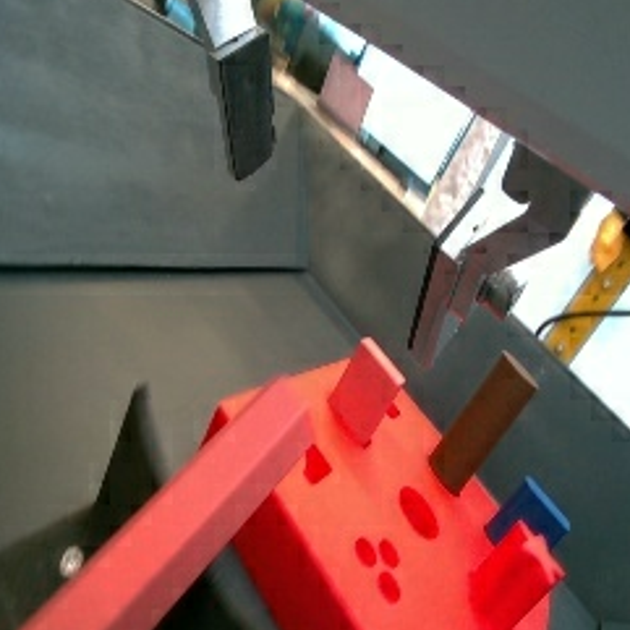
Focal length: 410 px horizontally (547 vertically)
Relative to the camera, the surface at (218, 231) sits at a depth of forty-eight centimetres.
When the bar at (194, 518) and the surface at (346, 84) are compared by camera distance, the farther is the surface at (346, 84).
The nearer to the camera, of the surface at (335, 108) and the surface at (223, 552), is the surface at (223, 552).
